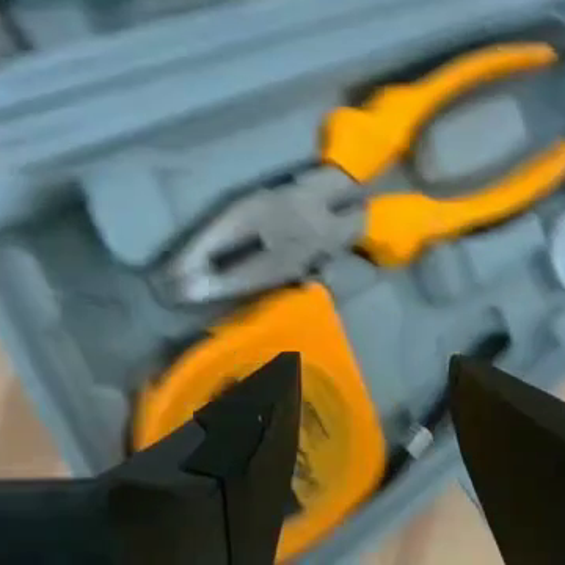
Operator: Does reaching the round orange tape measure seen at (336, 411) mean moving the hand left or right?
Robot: Looks like left.
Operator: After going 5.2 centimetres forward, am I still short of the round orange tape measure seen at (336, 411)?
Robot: no
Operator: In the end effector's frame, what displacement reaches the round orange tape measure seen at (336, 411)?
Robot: It's 1.1 centimetres left, 2.4 centimetres down and 2.2 centimetres forward in the gripper's frame.
